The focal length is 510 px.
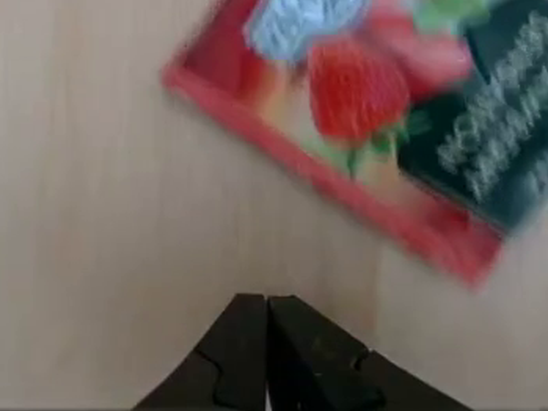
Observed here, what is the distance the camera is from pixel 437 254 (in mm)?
96

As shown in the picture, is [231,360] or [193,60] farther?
[193,60]

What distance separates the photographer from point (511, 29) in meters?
0.096

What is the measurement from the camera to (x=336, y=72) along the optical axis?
0.099 metres

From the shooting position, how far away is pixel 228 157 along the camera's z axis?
10.6cm

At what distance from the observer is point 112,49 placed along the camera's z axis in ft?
0.358

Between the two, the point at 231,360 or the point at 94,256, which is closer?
the point at 231,360

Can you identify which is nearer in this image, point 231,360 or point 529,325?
point 231,360

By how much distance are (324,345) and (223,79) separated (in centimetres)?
5.5

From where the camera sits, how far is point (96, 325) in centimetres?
10.5

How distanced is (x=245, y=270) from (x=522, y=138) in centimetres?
5.6

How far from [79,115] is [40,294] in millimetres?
40

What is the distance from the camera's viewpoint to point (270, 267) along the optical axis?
10.4 cm

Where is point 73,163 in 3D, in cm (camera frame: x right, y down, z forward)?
(-4.4, -0.9, 10.8)

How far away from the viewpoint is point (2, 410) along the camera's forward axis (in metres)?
0.106

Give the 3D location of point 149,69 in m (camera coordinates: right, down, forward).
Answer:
(-0.027, -0.029, 0.108)

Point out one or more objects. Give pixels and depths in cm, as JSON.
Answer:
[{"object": "sachet", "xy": [440, 83], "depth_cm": 9.7}]
